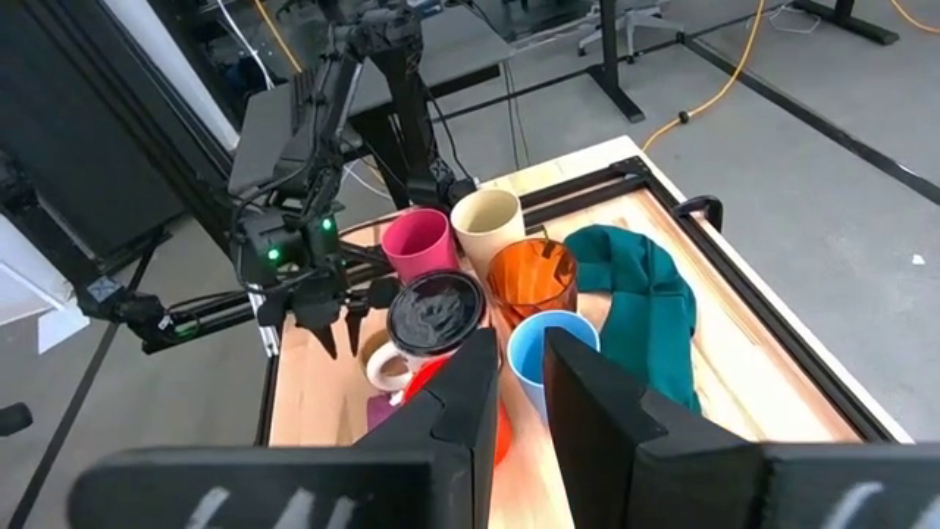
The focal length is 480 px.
How far to the left or right of where the gripper is pointing is the blue cup? I need it in centimetres.
=> right: 3.2 centimetres
how far forward along the gripper's pointing direction is the blue cup relative to the finger tips
I need it in centimetres.
=> ~28.3 centimetres
